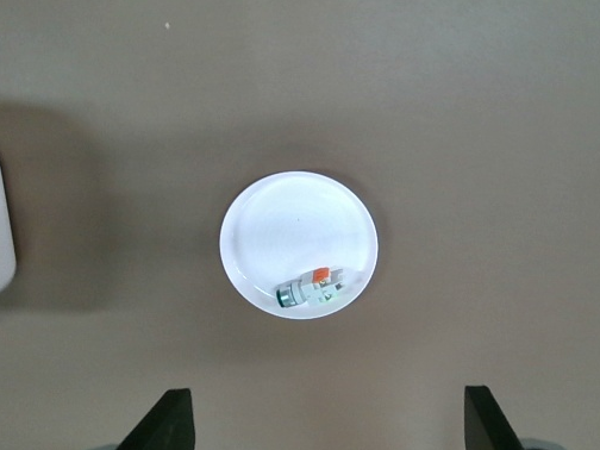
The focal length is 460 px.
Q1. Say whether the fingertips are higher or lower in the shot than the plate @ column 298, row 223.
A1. The fingertips are lower in the shot.

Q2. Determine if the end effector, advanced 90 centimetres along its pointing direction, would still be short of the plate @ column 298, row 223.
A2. no

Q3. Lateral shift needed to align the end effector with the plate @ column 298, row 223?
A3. From here, 2.3 inches to the left.

